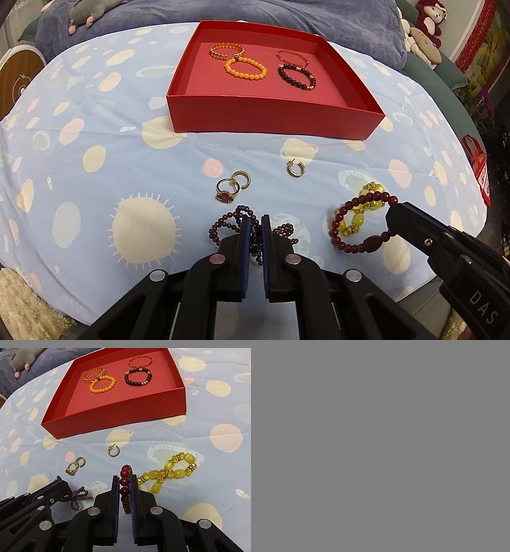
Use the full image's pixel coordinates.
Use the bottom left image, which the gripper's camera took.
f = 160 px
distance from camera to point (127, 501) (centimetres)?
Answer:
about 12.4 cm
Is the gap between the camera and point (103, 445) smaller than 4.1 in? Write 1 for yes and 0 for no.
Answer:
0
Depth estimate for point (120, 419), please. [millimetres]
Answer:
about 231 mm
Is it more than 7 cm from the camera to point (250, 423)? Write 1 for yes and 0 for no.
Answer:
1
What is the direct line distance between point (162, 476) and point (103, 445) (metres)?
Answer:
about 0.103 m
